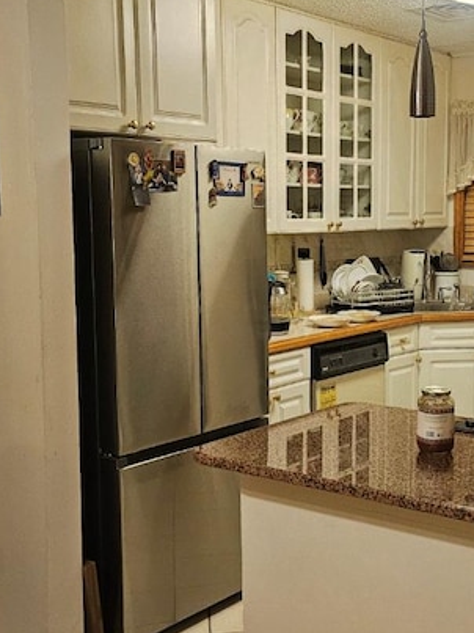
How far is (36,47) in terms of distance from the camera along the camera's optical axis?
273 cm

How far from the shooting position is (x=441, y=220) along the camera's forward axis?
567cm

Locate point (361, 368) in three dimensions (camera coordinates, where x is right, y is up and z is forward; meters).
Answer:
(0.61, -0.25, 4.41)

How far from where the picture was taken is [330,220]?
15.4ft

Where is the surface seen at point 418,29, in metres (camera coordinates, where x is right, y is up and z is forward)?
(0.98, 1.55, 4.82)

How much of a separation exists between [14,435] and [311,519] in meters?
1.13

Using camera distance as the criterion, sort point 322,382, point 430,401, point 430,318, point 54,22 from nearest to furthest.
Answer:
point 430,401 < point 54,22 < point 322,382 < point 430,318

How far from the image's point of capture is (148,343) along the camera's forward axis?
10.0 ft

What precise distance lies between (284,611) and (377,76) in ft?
11.3

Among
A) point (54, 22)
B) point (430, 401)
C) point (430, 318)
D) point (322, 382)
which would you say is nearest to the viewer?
point (430, 401)

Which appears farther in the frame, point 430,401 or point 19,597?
point 19,597

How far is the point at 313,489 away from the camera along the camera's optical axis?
2178mm

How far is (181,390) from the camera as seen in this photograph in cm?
318

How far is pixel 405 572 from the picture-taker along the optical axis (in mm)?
2060

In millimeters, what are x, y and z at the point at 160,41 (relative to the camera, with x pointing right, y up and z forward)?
(-264, 969, 3245)

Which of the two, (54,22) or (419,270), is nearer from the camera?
(54,22)

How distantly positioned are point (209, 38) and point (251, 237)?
77 cm

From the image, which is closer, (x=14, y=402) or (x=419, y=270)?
(x=14, y=402)

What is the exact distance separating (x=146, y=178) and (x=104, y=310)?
0.44 meters

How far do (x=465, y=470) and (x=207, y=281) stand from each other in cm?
141

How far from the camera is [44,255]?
2793mm

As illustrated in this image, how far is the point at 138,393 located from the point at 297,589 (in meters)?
1.01

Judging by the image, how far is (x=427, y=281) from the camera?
221 inches
